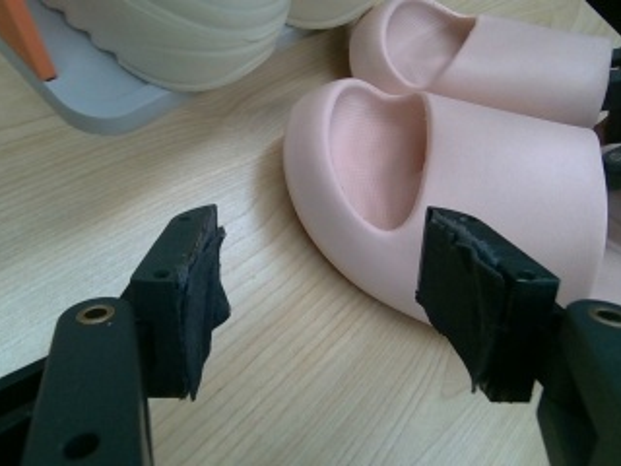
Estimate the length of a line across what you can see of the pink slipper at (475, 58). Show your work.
True size ≈ 13.7 cm
Endpoints: (351, 37), (606, 81)
Size in pixels = √((606 − 351)² + (81 − 37)²) = 259 px
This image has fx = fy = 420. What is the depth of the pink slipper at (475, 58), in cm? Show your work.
Depth = focal length × true size ÷ size in pixels = 420 × 13.7 ÷ 259 = 22.2 cm
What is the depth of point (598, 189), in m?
0.172
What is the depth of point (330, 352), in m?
0.188
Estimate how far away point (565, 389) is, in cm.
6.8
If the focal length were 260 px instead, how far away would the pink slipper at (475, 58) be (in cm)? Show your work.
Depth = focal length × true size ÷ size in pixels = 260 × 13.7 ÷ 259 = 13.8 cm
